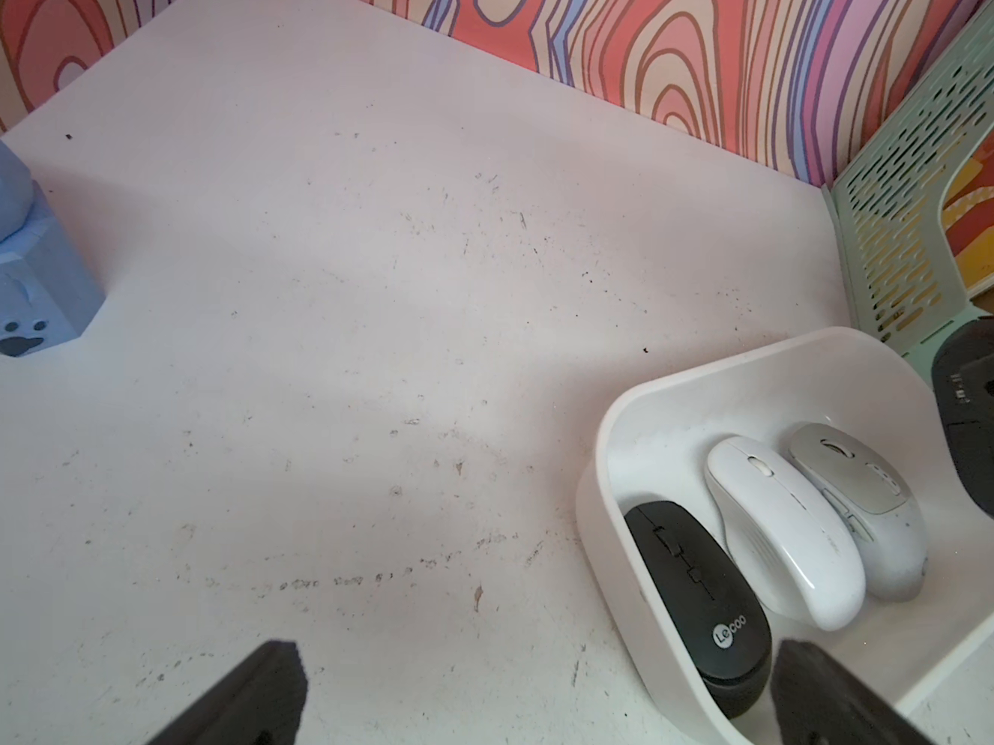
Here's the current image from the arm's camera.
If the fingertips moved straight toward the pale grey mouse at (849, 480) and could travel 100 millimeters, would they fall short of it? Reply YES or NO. YES
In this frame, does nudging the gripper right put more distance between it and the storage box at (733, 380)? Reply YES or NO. NO
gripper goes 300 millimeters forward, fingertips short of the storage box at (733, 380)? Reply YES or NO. NO
